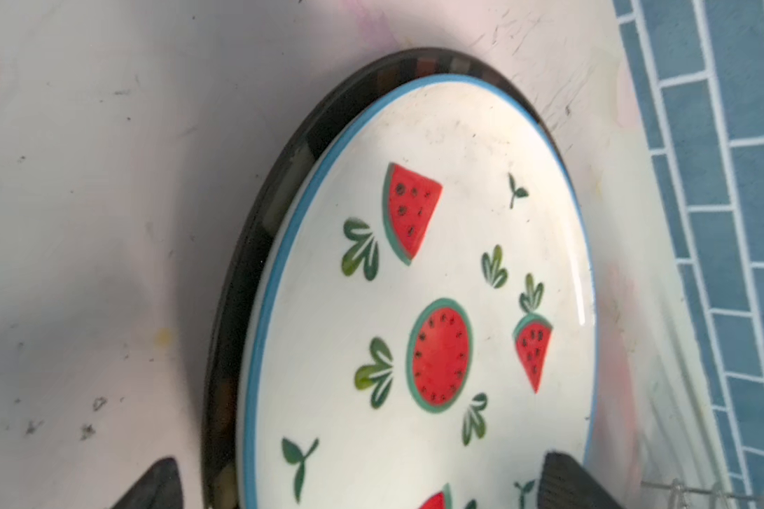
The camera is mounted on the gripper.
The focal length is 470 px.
1. how far ahead of the gripper tips is the watermelon plate near <449, 268> along its axis
a. 4.2 inches
b. 2.3 inches
c. 7.5 inches
a.
2. How should I move, left or right, to get my gripper in line with the watermelon plate near <449, 268>?
a. right
b. left
a.
